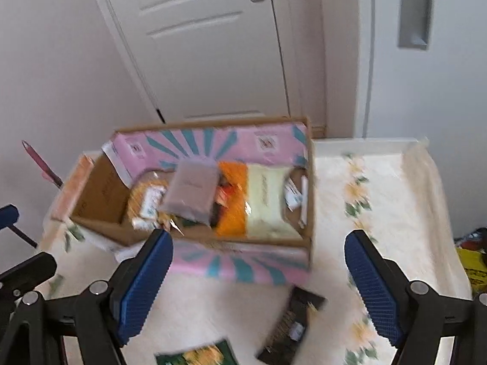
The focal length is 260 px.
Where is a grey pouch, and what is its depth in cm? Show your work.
Pixel: (191, 191)
Opposite edges: (169, 181), (215, 195)
Size in pixels = sqrt((215 - 169)**2 + (195 - 181)**2) = 48 px
Physical size ~ 6.9 cm
Depth = focal length * physical size / size in pixels = 260 * 6.9 / 48 = 37.4 cm
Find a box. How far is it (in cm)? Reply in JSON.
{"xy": [242, 269], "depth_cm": 28.9}
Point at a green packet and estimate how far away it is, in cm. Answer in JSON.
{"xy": [199, 363], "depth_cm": 22.7}
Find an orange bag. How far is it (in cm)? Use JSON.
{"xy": [232, 199], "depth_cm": 31.5}
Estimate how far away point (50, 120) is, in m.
0.778
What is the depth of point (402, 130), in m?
0.378
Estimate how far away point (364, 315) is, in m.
0.243
